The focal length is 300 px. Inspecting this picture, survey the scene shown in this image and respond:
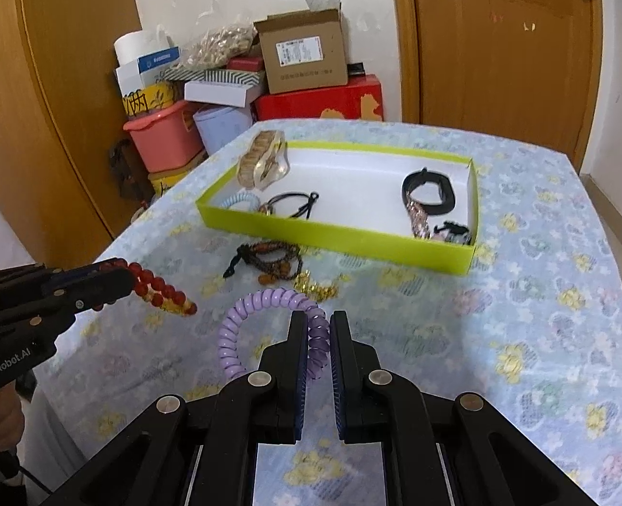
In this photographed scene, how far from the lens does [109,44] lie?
0.637 m

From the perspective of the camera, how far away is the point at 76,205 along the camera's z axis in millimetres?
659

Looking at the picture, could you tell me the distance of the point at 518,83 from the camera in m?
0.749

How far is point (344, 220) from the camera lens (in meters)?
0.289

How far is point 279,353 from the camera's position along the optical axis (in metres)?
0.089

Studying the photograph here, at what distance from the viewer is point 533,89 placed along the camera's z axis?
0.749 metres

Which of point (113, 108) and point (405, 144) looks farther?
point (113, 108)

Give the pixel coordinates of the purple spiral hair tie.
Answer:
(270, 328)

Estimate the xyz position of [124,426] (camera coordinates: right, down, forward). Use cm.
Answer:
(-14.1, 13.1, 16.2)

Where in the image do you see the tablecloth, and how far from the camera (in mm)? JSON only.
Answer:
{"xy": [558, 332], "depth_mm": 160}

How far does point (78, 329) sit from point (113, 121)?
829mm

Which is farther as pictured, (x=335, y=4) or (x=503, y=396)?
(x=335, y=4)

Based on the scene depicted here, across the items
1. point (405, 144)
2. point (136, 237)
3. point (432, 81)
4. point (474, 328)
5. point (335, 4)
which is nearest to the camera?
point (474, 328)

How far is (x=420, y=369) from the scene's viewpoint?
0.173 metres

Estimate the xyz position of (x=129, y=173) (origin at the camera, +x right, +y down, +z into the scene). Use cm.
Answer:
(-61.0, -26.1, 83.1)

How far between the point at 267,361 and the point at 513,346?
0.177 meters

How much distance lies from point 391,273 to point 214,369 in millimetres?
156

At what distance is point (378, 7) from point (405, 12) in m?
0.093

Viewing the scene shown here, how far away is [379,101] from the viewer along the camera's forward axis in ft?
2.646
